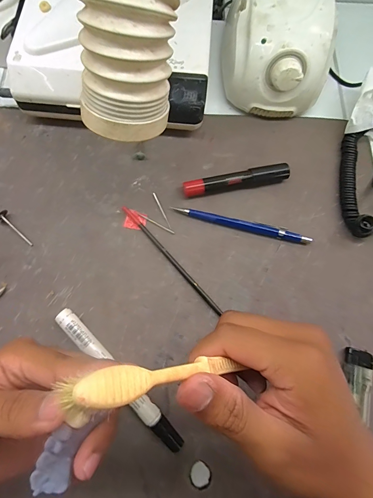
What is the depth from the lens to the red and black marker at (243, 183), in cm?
31.0
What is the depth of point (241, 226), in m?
0.297
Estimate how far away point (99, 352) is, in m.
0.248
